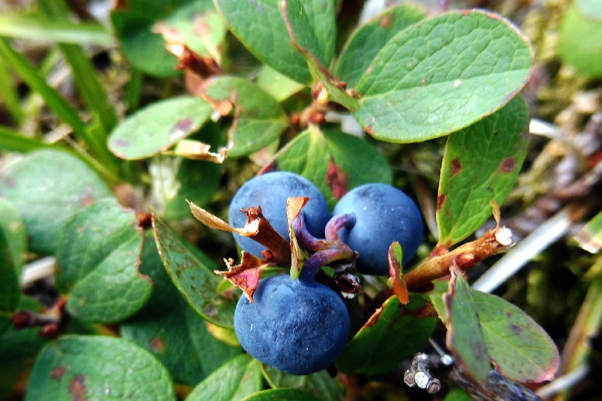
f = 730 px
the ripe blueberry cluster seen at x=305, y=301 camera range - 5.1 centimeters
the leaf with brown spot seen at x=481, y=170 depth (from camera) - 5.8 centimeters
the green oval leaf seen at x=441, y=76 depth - 5.8 centimeters
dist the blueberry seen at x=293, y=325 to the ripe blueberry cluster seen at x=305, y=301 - 0.2 centimeters
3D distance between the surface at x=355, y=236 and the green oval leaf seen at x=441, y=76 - 1.5 centimeters
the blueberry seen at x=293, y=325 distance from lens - 5.1 centimeters
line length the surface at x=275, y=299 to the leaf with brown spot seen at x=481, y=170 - 2.0 centimeters
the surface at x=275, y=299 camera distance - 5.1 centimeters
